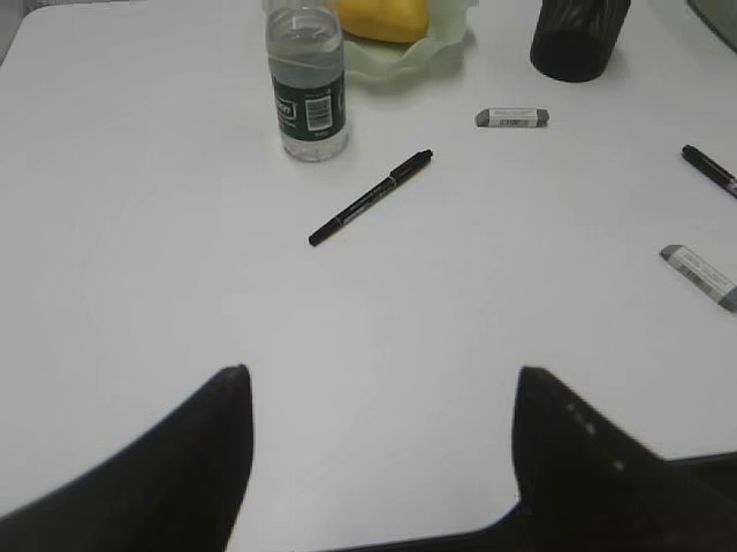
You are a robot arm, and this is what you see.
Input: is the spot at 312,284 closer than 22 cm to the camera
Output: no
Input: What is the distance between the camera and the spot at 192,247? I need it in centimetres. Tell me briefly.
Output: Looks like 44.3 cm.
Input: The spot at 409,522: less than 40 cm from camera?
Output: yes
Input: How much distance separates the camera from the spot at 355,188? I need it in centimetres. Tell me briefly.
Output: About 48.3 cm from the camera.
